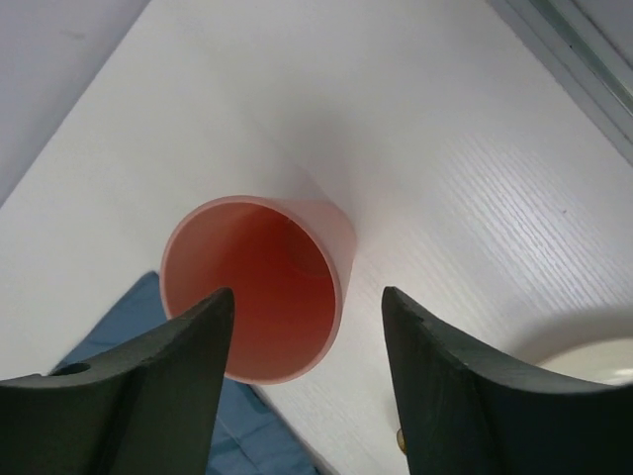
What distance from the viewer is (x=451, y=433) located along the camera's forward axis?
0.08m

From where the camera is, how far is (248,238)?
24.8 centimetres

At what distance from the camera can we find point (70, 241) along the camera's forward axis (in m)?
0.35

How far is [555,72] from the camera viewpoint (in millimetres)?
237

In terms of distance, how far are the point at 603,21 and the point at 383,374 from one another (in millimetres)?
270

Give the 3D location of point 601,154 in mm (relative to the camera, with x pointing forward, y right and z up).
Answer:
(235, 175, 53)

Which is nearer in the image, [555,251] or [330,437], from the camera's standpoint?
[555,251]

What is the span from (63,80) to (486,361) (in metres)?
0.36

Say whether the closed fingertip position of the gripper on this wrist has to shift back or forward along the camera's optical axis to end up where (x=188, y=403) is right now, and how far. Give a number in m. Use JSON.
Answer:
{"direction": "back", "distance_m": 0.053}

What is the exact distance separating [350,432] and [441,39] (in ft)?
0.98

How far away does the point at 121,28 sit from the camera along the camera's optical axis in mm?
302

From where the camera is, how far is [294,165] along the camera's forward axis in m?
0.28

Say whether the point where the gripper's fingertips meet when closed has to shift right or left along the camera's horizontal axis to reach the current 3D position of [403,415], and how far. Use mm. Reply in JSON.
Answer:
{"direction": "right", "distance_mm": 30}

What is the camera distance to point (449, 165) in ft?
0.85

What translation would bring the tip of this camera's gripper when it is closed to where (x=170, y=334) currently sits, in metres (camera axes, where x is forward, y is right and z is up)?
(-0.054, -0.032, -0.003)

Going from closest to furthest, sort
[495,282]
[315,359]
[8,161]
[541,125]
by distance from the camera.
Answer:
[315,359], [541,125], [495,282], [8,161]

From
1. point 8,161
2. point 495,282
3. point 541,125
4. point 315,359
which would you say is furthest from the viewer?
point 8,161

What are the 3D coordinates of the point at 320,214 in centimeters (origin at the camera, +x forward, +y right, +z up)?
(23.4, 0.3, 1.6)

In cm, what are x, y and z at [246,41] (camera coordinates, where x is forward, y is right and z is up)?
(27.8, -5.0, 14.4)

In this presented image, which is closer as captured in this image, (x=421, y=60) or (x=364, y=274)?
(x=421, y=60)

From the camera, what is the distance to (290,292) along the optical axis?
0.27 metres

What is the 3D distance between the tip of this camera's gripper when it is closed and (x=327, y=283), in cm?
14.0

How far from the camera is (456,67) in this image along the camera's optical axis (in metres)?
0.25

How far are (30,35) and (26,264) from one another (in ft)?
0.70

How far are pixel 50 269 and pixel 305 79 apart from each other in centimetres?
29.5

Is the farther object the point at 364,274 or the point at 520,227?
the point at 364,274

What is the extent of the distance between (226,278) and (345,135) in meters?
0.13
